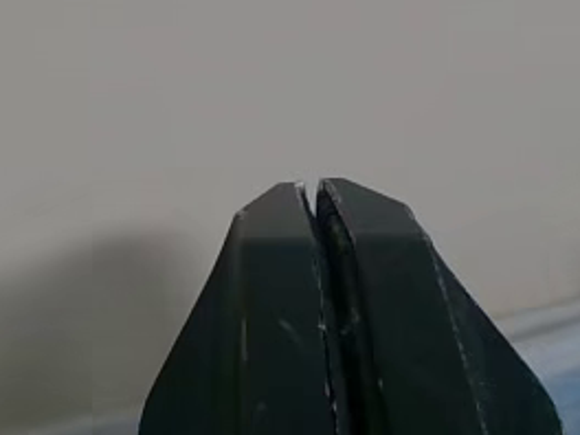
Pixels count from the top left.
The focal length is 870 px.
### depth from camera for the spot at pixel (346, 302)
7.3 cm

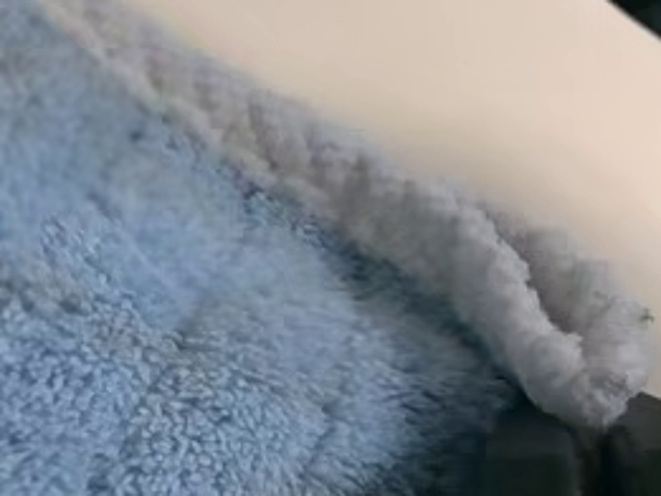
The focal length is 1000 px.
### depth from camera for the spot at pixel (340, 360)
9.5 cm

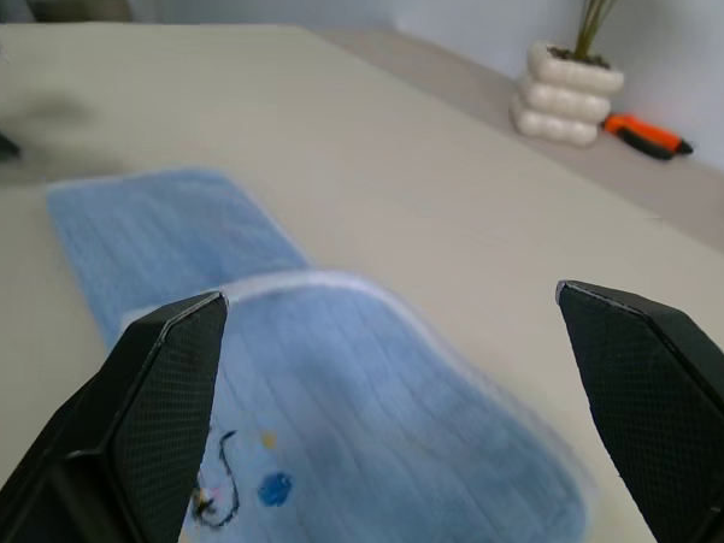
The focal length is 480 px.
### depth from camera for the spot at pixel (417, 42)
75.8 cm

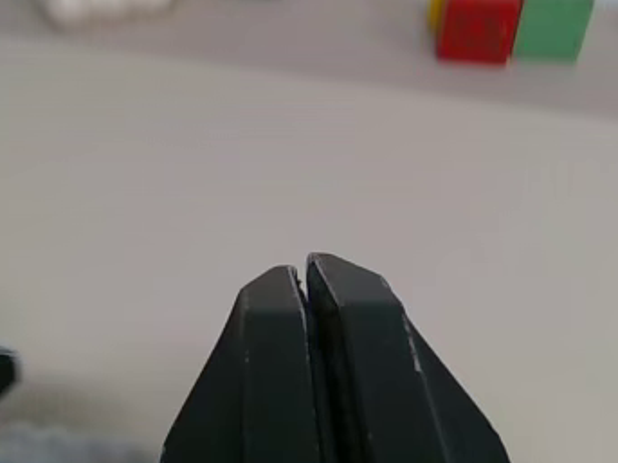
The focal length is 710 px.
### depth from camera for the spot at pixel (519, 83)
40.3 cm

